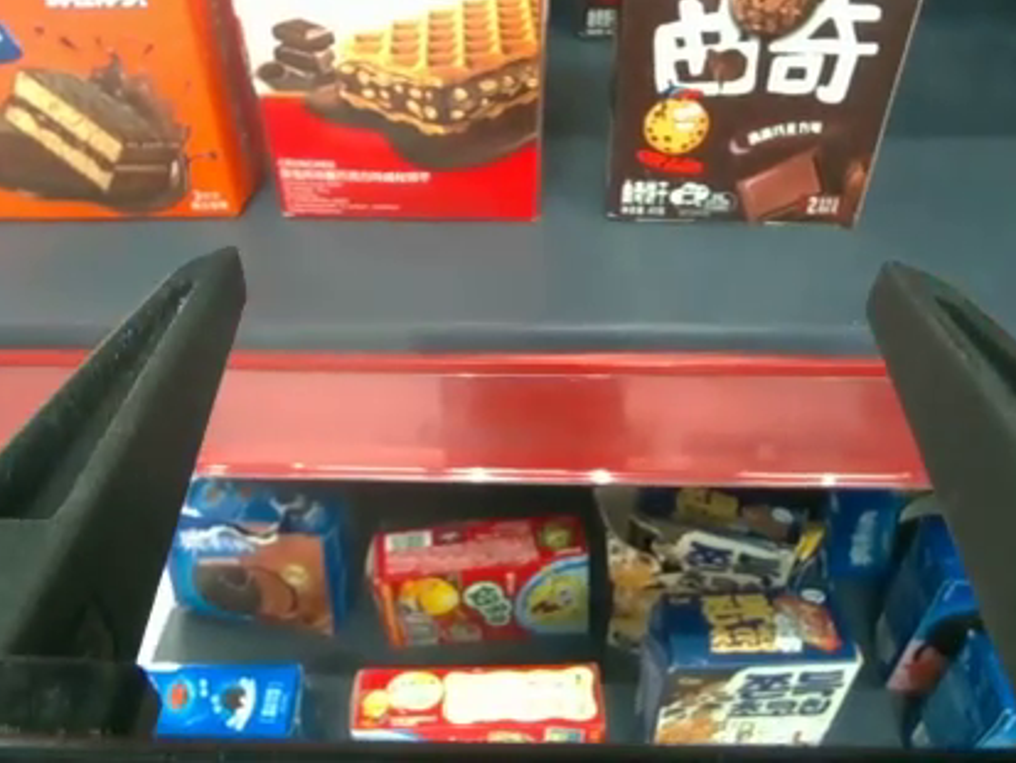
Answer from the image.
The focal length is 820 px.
Okay, and how long is the lower-shelf packets in m?
0.147
Who is nearer to the camera, the lower-shelf packets or the red price rail?
red price rail
What is the direct line distance between the red price rail and the lower-shelf packets in m?
0.343
